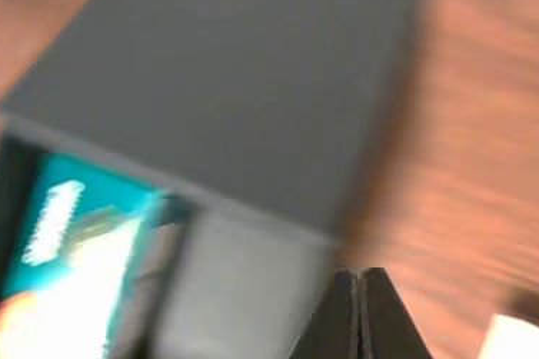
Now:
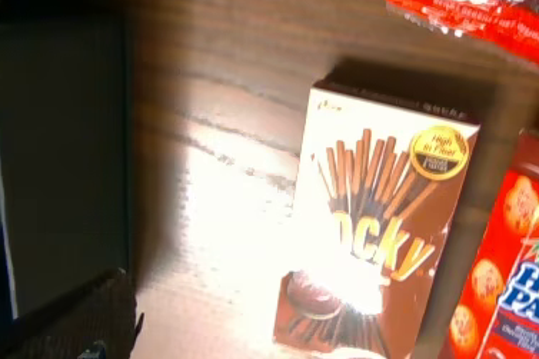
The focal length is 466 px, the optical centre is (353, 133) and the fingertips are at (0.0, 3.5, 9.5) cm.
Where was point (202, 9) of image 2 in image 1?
[418, 232]
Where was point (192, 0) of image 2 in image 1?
[411, 224]
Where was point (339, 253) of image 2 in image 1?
out of view
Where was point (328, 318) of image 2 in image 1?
out of view
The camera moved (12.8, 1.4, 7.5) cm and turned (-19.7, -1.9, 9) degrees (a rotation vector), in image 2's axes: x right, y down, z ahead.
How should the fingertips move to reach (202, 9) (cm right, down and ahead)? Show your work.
Same point in image 1: (418, 232)
Lens distortion: small
Corrected for the turn = (418, 232) rotated by (19.7, 1.9, -9) degrees = (435, 58)
Shift in x = 435 - 202 = 233 px
Pixels from centre = 435 - 353 = 82 px
Depth = (focal length * move right - pixels from centre * move ahead) / shift = (466 * 12.8 - 82 * 7.5) / 233 = (5964.8 - 615) / 233 = 5349.8 / 233 = 23.0 cm
Right of the camera = (x - centre x) * depth / focal length = (202 - 353) * 23.0 / 466 = -7.5 cm
Down from the camera = (y - centre y) * depth / focal length = (9 - 133) * 23.0 / 466 = -6.1 cm
Offset = (right, down, depth) - fingertips = (-7.5, -6.1, 23.0) - (0.0, 3.5, 9.5) = (-7.5, -9.6, 13.5) cm
Between the fingers? no
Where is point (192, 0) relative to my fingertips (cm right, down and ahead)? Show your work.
Same point in image 1: (411, 224)
Lens distortion: small
Corrected for the turn = (411, 224) rotated by (19.7, 1.9, -9) degrees = (427, 51)
Shift in x = 427 - 192 = 235 px
Pixels from centre = 427 - 353 = 74 px
Depth = (focal length * move right - pixels from centre * move ahead) / shift = (466 * 12.8 - 74 * 7.5) / 235 = (5964.8 - 555) / 235 = 5409.8 / 235 = 23.0 cm
Right of the camera = (x - centre x) * depth / focal length = (192 - 353) * 23.0 / 466 = -7.9 cm
Down from the camera = (y - centre y) * depth / focal length = (0 - 133) * 23.0 / 466 = -6.6 cm
Offset = (right, down, depth) - fingertips = (-7.9, -6.6, 23.0) - (0.0, 3.5, 9.5) = (-7.9, -10.1, 13.5) cm
Between the fingers? no
